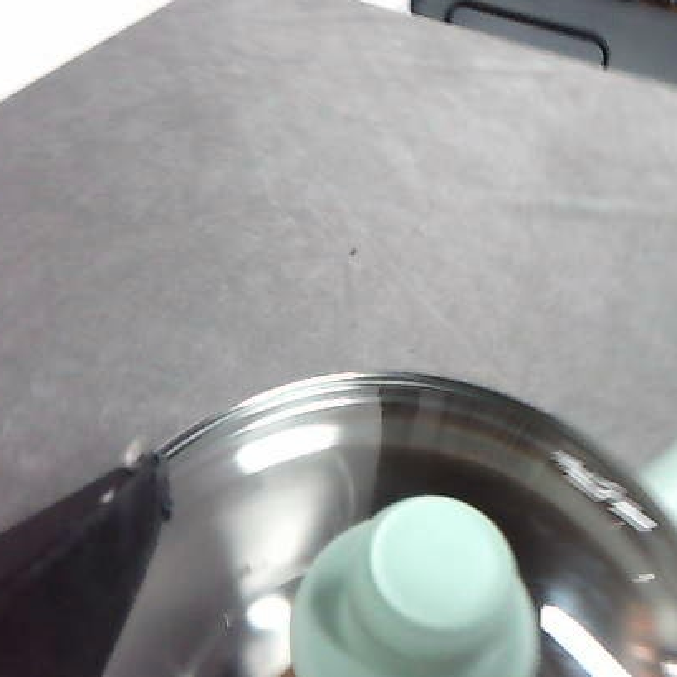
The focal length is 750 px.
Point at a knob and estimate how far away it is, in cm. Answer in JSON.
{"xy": [424, 596], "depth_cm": 13.2}
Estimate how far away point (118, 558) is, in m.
0.107
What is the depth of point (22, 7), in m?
0.538
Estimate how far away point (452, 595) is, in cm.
13.3
